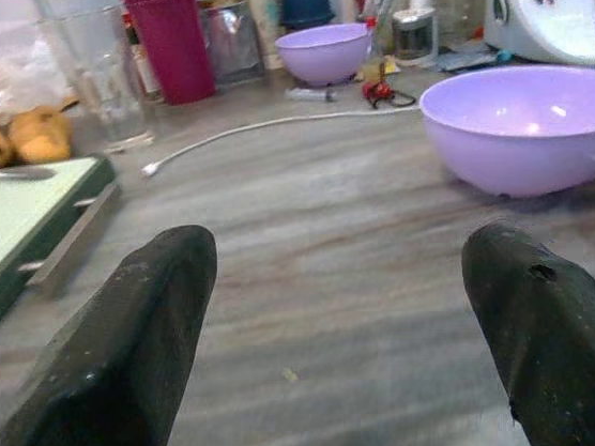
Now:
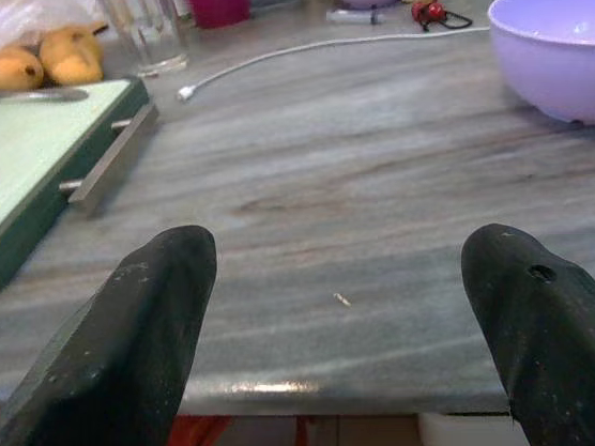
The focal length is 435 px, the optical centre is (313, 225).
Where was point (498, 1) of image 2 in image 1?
[429, 91]
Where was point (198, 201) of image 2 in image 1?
hidden
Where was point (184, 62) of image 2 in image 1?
[150, 138]
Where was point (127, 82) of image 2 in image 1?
[94, 160]
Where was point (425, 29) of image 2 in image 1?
[374, 107]
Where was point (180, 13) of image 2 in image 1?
[149, 90]
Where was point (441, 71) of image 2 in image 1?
[388, 147]
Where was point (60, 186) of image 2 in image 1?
[20, 268]
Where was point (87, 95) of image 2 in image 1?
[53, 174]
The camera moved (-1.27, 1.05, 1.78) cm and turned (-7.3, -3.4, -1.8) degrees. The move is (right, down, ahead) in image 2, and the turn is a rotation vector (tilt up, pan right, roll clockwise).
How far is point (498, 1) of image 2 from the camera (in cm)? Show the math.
In image 1: (429, 91)
Lens distortion: small
Without the rotation = (429, 91) rotated by (7.3, 3.4, 1.8) degrees = (469, 29)
Parallax in x = 469 - 498 = -29 px
Pixels from centre = 469 - 313 = 156 px
Depth = (focal length × move right - pixels from centre × move ahead) / parallax = (435 × (-1.27) - 156 × 1.78) / (-29) = (-552.45 - 277.68) / (-29) = -830.13 / (-29) = 28.6 cm
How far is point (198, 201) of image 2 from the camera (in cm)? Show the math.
In image 1: hidden, so can't triangulate
Depth ≈ 26.1 cm
